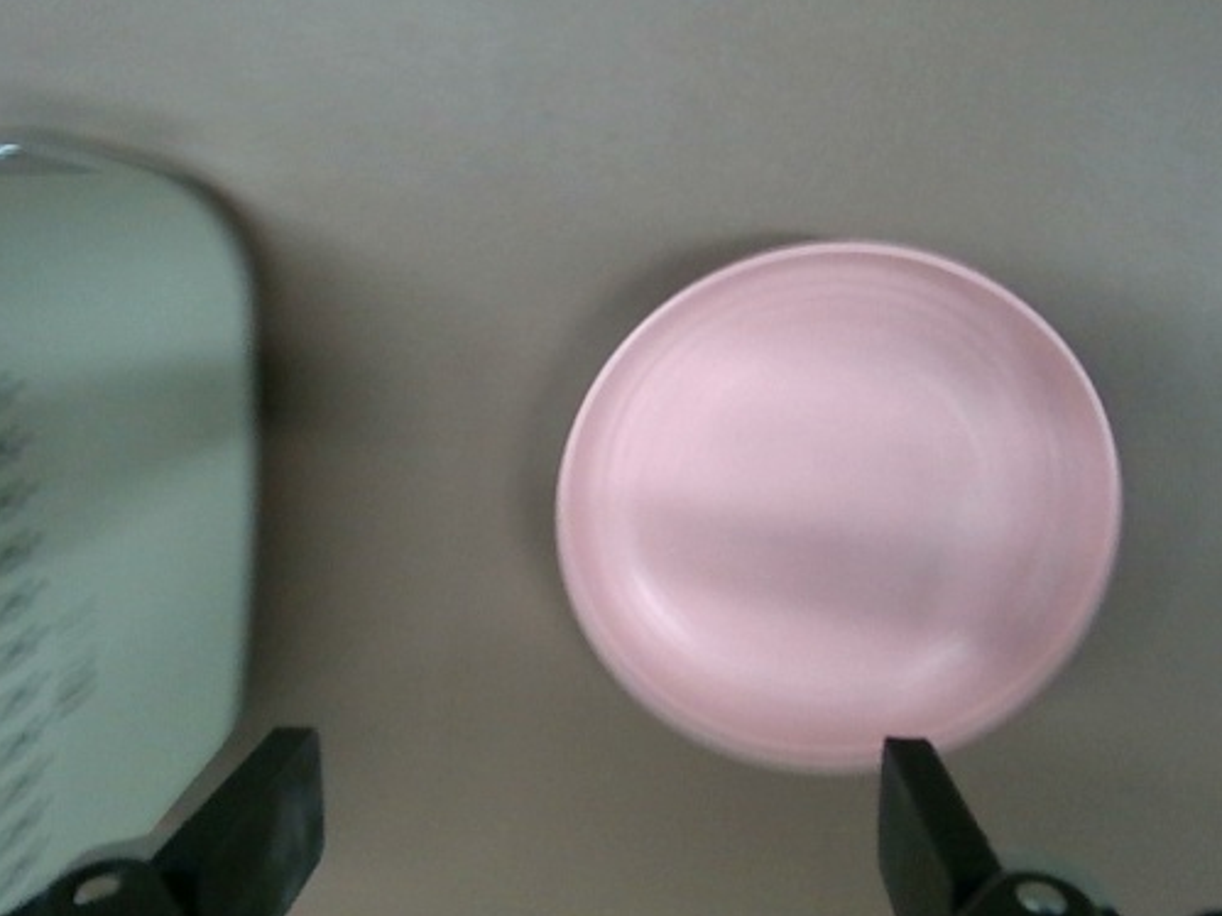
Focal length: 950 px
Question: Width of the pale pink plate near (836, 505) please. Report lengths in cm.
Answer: 20.3 cm.

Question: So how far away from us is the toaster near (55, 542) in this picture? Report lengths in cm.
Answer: 24.2 cm.

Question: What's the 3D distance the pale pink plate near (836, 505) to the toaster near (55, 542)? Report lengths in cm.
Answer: 25.2 cm.

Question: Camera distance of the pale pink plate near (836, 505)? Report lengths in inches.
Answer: 14.2 in.

